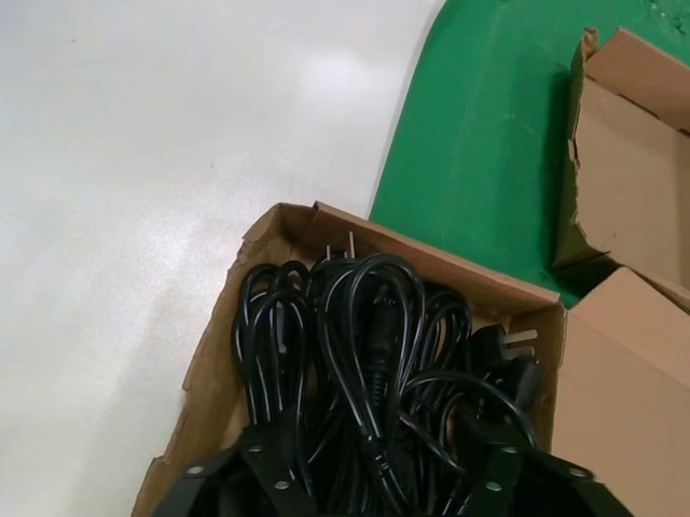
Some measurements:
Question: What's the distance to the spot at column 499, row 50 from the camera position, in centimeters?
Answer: 42.3 cm

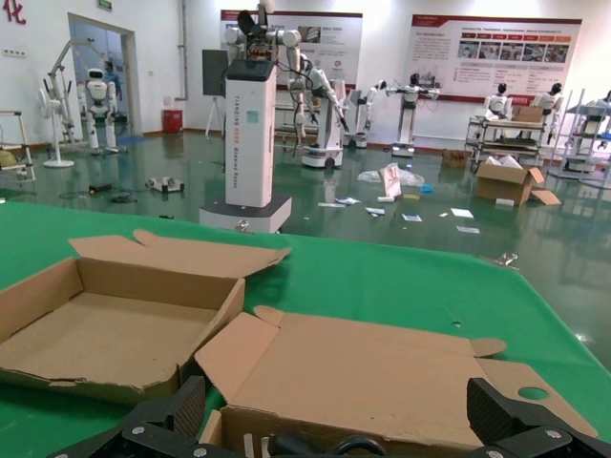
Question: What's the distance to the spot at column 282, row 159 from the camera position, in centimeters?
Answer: 597.0 cm

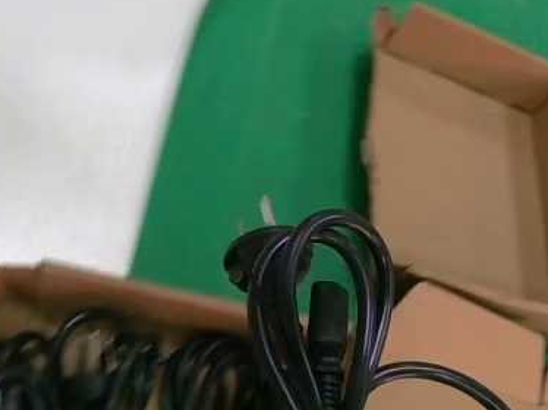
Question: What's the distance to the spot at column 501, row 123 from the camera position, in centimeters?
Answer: 55.1 cm

